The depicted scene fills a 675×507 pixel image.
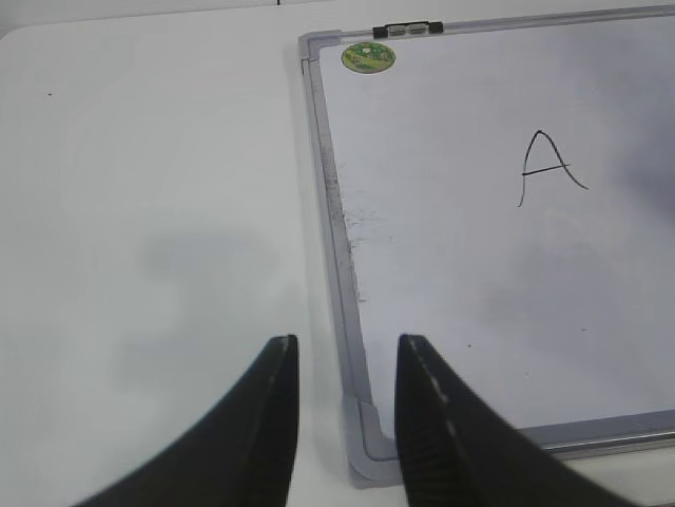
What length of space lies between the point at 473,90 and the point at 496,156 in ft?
0.301

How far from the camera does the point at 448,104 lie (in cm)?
48.7

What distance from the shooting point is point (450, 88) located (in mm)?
501

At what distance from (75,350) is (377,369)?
7.70 inches

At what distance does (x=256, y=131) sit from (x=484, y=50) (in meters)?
0.254

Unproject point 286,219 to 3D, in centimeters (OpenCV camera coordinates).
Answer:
(-4.0, -1.3, 40.6)

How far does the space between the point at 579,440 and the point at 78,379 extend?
0.301m

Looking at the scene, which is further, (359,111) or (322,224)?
(359,111)

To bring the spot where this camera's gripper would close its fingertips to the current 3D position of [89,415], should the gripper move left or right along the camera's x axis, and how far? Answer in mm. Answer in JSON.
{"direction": "left", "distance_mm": 151}

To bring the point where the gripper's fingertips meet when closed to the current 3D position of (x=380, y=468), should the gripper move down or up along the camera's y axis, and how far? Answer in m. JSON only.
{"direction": "down", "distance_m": 0.095}

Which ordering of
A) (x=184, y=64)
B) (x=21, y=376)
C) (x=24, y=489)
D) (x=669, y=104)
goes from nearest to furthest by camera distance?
1. (x=24, y=489)
2. (x=21, y=376)
3. (x=669, y=104)
4. (x=184, y=64)

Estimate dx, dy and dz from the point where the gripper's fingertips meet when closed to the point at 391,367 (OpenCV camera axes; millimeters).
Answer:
(32, 50, 205)

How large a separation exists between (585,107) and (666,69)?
0.111 m

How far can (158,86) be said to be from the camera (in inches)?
20.28

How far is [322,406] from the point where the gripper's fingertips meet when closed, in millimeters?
205

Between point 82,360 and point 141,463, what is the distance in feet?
0.268

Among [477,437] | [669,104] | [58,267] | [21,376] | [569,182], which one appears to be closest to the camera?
[477,437]

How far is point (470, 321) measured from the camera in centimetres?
34.4

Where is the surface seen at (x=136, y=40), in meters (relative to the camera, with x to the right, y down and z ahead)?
(-0.218, -0.212, 0.567)

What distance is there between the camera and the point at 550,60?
52.4 cm

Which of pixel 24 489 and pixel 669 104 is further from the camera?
pixel 669 104

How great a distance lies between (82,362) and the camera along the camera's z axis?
0.334 meters

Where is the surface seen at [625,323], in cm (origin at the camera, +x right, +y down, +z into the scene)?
(18.8, 5.7, 34.2)

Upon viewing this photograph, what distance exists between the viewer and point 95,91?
1.680ft

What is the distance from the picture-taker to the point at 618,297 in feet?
1.162

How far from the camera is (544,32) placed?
557mm
